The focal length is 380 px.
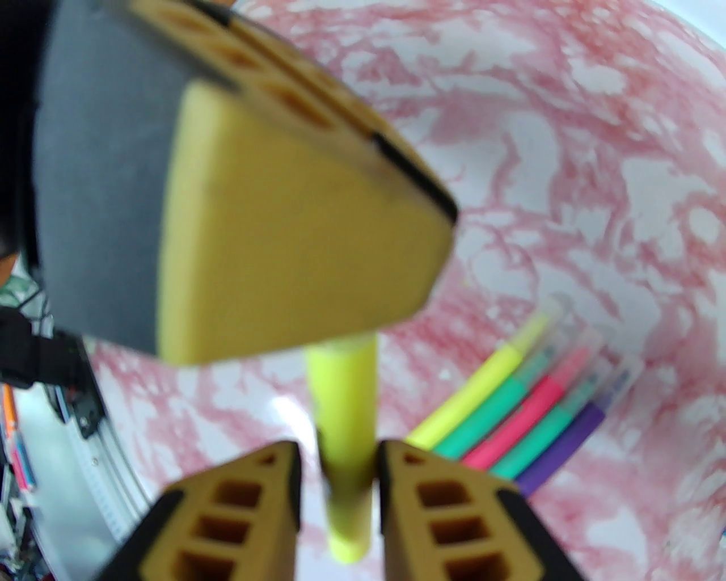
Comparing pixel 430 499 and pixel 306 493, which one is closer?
pixel 430 499

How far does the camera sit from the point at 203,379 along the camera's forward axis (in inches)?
11.17

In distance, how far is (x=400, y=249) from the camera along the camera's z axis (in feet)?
0.157

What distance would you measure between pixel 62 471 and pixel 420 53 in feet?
2.231

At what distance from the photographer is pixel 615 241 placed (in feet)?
0.585

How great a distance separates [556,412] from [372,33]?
13.65 inches

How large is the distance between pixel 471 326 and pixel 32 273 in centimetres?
20.7

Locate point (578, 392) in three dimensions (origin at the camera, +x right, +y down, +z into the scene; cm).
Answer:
(12.4, 6.2, 16.0)

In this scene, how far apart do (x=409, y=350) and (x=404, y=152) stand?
0.559 ft

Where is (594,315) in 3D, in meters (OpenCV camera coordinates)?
(0.143, 0.023, 0.176)

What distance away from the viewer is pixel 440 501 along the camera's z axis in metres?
0.069

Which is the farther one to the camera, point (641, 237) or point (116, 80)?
point (641, 237)

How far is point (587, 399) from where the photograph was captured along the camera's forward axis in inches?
6.16

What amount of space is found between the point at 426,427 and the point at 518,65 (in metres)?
0.265

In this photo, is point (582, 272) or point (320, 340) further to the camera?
point (582, 272)

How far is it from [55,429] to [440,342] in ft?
1.800

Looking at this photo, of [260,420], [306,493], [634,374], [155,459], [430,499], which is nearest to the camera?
[430,499]

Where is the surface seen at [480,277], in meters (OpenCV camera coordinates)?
(0.082, 0.001, 0.213)

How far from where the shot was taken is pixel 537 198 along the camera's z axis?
0.682 ft

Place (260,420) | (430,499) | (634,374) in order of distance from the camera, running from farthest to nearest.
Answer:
(260,420)
(634,374)
(430,499)

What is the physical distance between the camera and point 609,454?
149 mm

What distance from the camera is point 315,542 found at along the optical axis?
0.683ft

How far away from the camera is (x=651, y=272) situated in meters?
0.163
